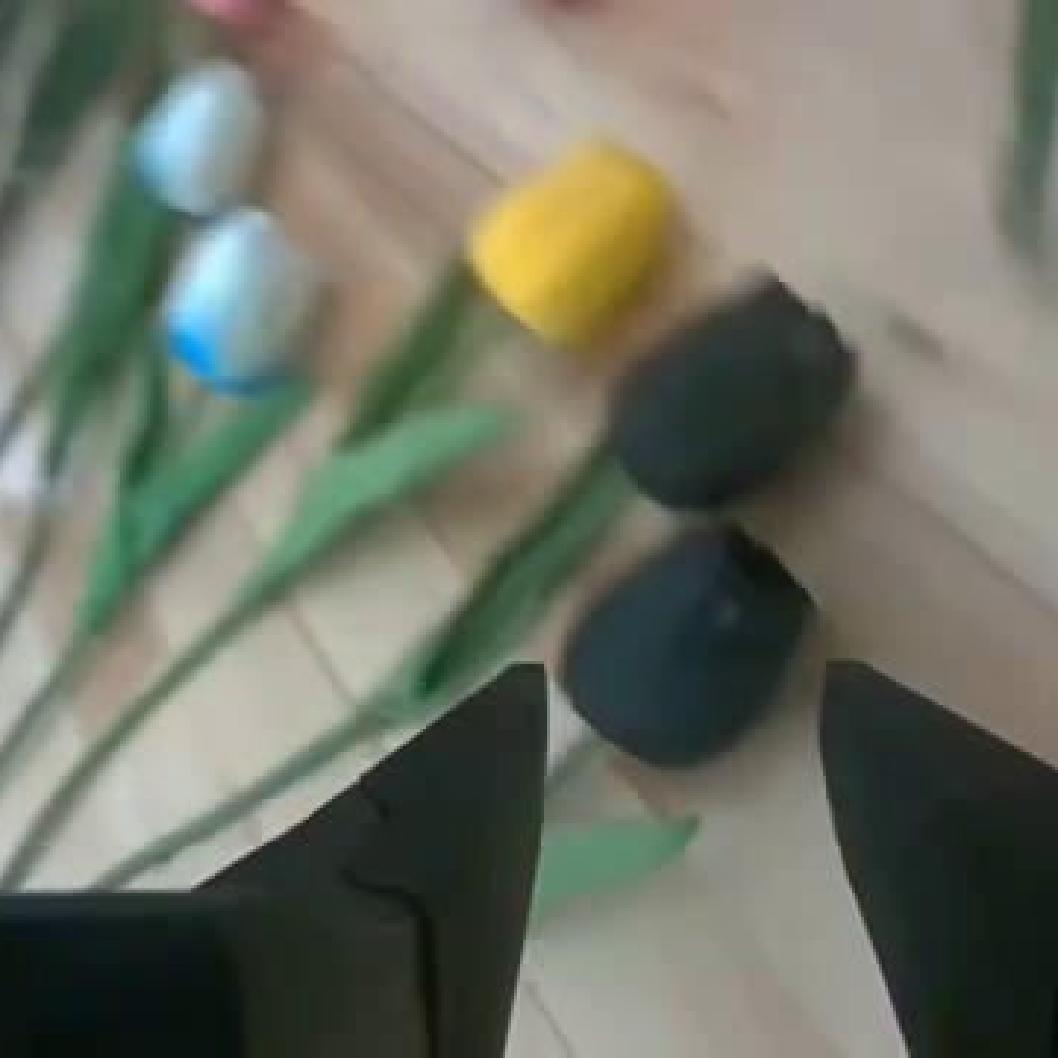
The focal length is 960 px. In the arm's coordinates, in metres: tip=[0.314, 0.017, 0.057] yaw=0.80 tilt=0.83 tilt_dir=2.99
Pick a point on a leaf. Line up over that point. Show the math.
Leaf: pixel (601, 856)
Going straight down, the gripper lands at: (868, 736)
Gap right in the image ≈ -0.053 m
Gap up in the image ≈ -0.022 m
Image right, in the arm's axes = (cos(yaw), sin(yaw)) = (cos(0.80), sin(0.80)) = (0.697, 0.717)
Image up, in the arm's axes = (-sin(yaw), cos(yaw)) = (-0.717, 0.697)
Move = gap right * image right + gap up * image up = -0.053 * (0.697, 0.717) + (-0.022) * (-0.717, 0.697) = (-0.021, -0.053) m
Target = tip + move = (0.314, 0.017) + (-0.021, -0.053) = (0.293, -0.036) m
Length of the move = sqrt((-0.021)^2 + (-0.053)^2) = 0.057 m
Lined up to begin with (within 0.02 m)? 0.057 >= 0.02, so no
